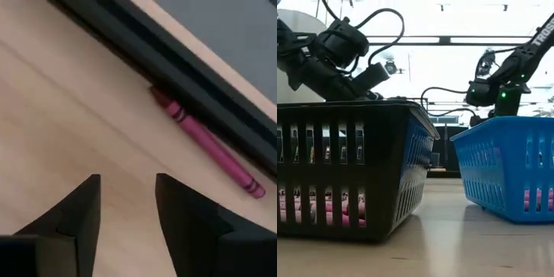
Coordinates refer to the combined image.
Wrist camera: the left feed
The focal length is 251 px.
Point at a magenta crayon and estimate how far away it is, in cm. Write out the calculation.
Location: (210, 146)
Endpoints: (152, 86), (262, 197)
Apparent span = sqrt((262 - 152)**2 + (197 - 86)**2) = 156 px
Actual span ~ 9.8 cm
Depth = focal length * actual span / apparent span = 251 * 9.8 / 156 = 15.8 cm
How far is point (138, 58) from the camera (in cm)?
13.4
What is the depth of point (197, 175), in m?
0.15
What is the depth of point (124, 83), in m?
0.15
